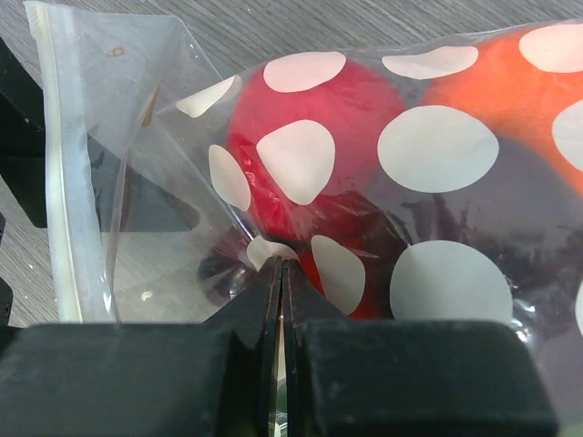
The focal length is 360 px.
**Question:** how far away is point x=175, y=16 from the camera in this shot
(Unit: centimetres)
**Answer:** Depth: 21.0 cm.

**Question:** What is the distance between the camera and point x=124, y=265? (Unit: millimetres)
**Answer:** That's 231 mm.

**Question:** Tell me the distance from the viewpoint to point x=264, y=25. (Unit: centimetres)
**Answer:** 19.9 cm from the camera.

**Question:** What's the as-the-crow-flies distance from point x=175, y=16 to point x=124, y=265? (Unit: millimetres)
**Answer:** Somewhere around 156 mm.

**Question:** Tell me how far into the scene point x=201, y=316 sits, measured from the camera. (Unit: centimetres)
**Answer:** Around 22.2 cm.

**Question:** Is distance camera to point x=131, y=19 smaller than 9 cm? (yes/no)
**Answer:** No.

